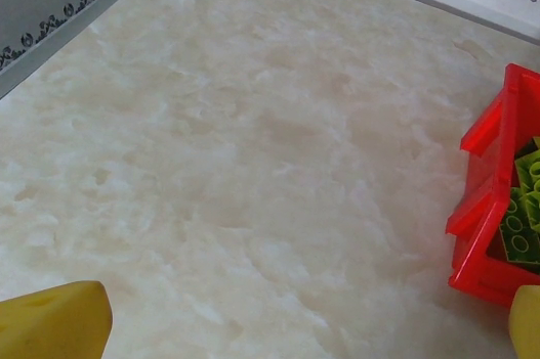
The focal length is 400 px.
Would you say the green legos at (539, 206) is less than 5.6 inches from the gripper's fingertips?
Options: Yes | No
No
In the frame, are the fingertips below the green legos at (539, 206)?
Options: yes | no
yes
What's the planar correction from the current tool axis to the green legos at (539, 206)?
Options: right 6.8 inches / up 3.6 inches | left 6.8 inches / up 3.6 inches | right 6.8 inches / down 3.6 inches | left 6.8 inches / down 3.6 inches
right 6.8 inches / down 3.6 inches
